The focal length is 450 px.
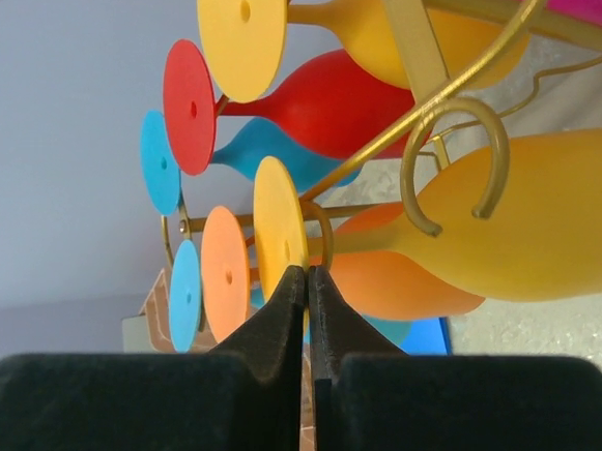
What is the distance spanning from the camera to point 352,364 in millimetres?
35

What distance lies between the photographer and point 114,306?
3.189 feet

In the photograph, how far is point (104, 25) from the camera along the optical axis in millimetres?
368

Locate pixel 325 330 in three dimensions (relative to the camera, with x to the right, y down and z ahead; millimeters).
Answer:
(5, 21, 90)

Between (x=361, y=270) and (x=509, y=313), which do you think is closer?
(x=361, y=270)

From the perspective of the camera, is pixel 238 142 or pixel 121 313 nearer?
pixel 238 142

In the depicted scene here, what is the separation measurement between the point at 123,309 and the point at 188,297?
2.489ft

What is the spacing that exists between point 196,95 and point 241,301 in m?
0.115

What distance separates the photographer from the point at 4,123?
43.1 centimetres

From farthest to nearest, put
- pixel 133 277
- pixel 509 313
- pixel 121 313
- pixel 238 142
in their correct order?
1. pixel 121 313
2. pixel 133 277
3. pixel 509 313
4. pixel 238 142

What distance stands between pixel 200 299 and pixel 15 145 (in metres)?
0.323

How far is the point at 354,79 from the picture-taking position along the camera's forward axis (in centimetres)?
28.4

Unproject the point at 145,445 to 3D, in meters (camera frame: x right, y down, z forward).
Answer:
(-0.011, 0.015, 0.031)

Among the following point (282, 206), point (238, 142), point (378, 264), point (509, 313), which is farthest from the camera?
point (509, 313)

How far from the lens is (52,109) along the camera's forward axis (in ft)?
1.413

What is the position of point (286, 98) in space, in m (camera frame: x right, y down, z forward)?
(-0.009, -0.079, 0.282)

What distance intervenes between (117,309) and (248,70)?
35.35 inches

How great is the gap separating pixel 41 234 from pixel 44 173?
0.165 meters

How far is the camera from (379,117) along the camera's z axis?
295 millimetres

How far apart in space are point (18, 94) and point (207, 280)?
28.7 centimetres

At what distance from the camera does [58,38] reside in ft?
1.200

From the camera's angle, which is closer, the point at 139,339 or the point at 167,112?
the point at 167,112

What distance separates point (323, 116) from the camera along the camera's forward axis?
285 millimetres
